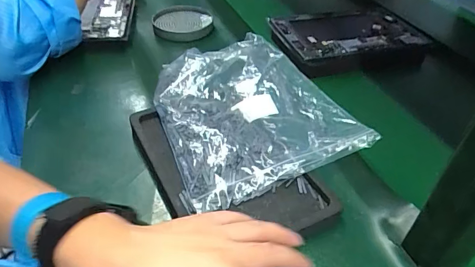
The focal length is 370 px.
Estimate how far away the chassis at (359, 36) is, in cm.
70.7
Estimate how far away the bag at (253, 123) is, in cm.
49.6
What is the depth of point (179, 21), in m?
0.705
